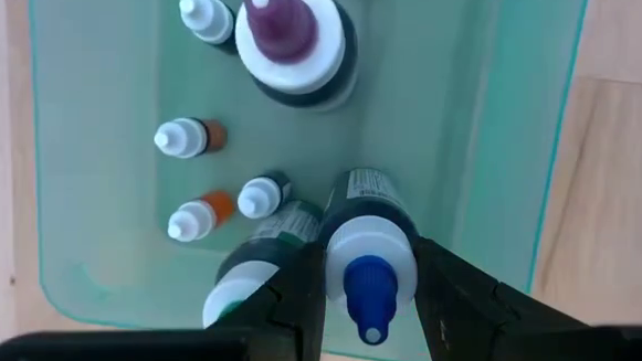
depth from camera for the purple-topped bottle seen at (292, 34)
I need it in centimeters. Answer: around 9.0 cm
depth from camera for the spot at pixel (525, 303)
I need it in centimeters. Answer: around 6.4 cm
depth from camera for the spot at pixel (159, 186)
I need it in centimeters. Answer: around 21.0 cm
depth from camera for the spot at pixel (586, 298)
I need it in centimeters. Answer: around 19.5 cm
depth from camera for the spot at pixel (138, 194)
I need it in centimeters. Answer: around 21.1 cm
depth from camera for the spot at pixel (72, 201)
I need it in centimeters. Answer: around 21.6 cm
